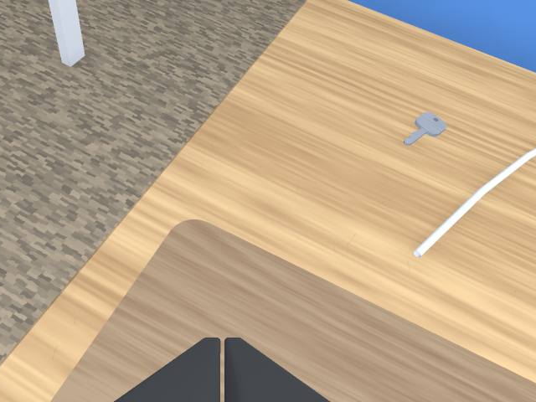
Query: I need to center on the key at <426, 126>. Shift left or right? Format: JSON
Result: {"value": "right"}
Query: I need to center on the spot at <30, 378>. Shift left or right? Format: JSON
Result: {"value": "left"}
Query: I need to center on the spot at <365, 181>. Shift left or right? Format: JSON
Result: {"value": "right"}
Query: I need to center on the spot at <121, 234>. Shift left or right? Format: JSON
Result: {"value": "left"}
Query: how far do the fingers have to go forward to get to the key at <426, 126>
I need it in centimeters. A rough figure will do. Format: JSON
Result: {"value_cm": 26}
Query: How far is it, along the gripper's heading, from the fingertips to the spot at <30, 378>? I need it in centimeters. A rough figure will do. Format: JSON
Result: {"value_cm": 10}
